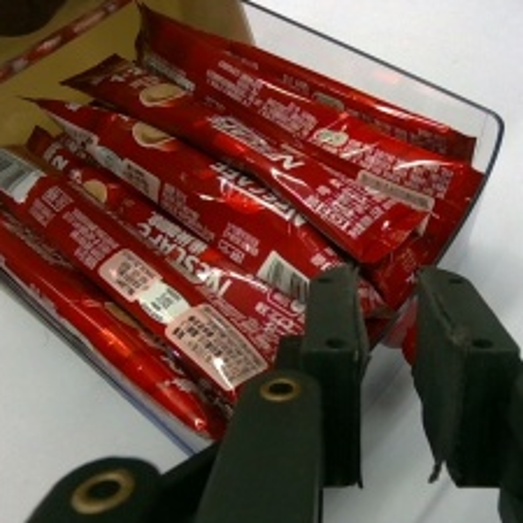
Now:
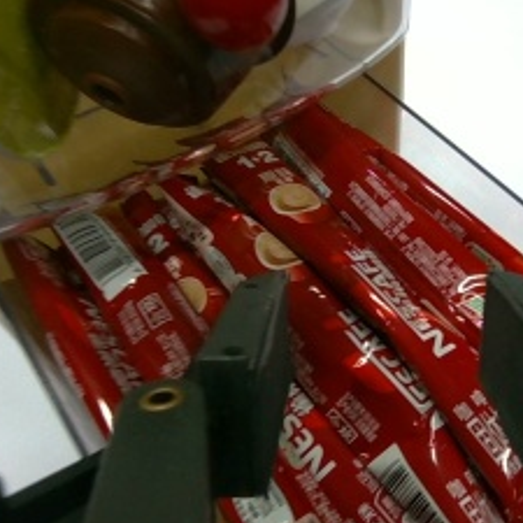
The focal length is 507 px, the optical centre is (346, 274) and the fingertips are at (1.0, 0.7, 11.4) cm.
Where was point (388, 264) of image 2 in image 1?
[248, 125]
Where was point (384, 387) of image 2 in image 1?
[254, 208]
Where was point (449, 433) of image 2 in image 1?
[310, 225]
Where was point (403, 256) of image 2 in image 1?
[260, 117]
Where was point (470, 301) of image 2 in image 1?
[320, 134]
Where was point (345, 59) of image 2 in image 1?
out of view
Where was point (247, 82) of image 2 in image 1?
out of view
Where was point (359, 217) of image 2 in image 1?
[219, 97]
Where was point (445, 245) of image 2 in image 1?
[293, 99]
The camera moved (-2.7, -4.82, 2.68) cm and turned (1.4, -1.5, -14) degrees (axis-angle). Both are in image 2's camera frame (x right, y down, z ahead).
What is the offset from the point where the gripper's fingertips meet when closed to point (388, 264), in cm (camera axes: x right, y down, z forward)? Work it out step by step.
In image 1: (248, 125)
Lens distortion: small
Without the rotation = (248, 125) rotated by (-1.4, 1.5, 14) degrees = (299, 121)
Shift in y = 121 - 264 = -143 px
Pixels from centre = 121 - 274 = -153 px
Depth = (focal length · move down - pixels from centre · move ahead) / shift = (507 · (-4.82) - (-153) · 2.68) / (-143) = (-2443.74 - (-410.04)) / (-143) = -2033.7 / (-143) = 14.2 cm
Right of the camera = (x - centre x) · depth / focal length = (388 - 346) · 14.2 / 507 = 1.2 cm
Down from the camera = (y - centre y) · depth / focal length = (264 - 274) · 14.2 / 507 = -0.3 cm
Offset = (right, down, depth) - fingertips = (1.2, -0.3, 14.2) - (1.0, 0.7, 11.4) = (0.2, -1.0, 2.8) cm
Would closing now pinch that exact spot? no
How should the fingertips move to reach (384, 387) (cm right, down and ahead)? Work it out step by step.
In image 1: (254, 208)
Lens distortion: small
Without the rotation = (254, 208) rotated by (-1.4, 1.5, 14) degrees = (285, 202)
Shift in y = 202 - 387 = -185 px
Pixels from centre = 202 - 274 = -72 px
Depth = (focal length · move down - pixels from centre · move ahead) / shift = (507 · (-4.82) - (-72) · 2.68) / (-185) = (-2443.74 - (-192.96)) / (-185) = -2250.78 / (-185) = 12.2 cm
Right of the camera = (x - centre x) · depth / focal length = (384 - 346) · 12.2 / 507 = 0.9 cm
Down from the camera = (y - centre y) · depth / focal length = (387 - 274) · 12.2 / 507 = 2.7 cm
Offset = (right, down, depth) - fingertips = (0.9, 2.7, 12.2) - (1.0, 0.7, 11.4) = (-0.1, 2.0, 0.8) cm
Would closing now pinch that exact spot? no
